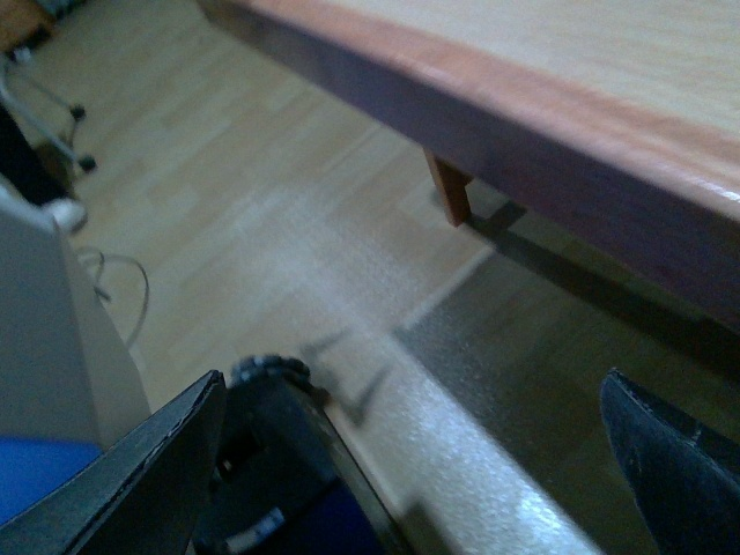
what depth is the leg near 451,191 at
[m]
approximately 1.022 m
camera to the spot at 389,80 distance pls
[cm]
approximately 19.3 cm
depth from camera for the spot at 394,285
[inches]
approximately 42.2 in
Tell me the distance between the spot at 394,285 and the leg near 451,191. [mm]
approximately 247 mm
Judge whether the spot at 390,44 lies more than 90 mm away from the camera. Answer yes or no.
yes
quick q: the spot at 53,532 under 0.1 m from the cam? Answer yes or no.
yes
